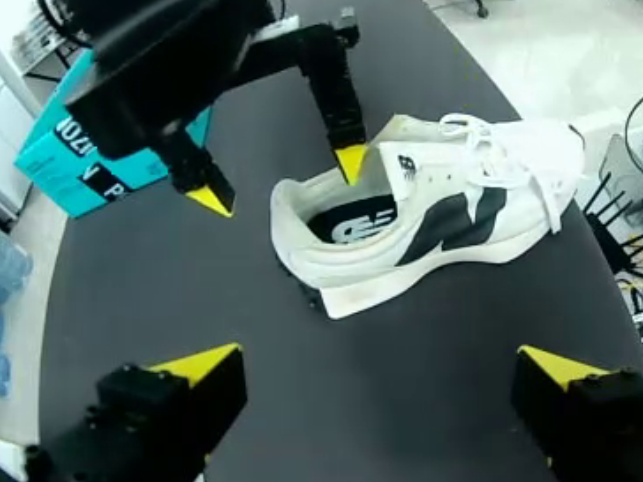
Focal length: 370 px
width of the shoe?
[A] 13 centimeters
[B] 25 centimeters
[A] 13 centimeters
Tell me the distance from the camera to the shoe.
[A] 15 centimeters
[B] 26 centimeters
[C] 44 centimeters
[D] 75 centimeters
[B] 26 centimeters
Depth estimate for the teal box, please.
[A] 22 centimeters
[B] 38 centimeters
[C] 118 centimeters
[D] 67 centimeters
[B] 38 centimeters
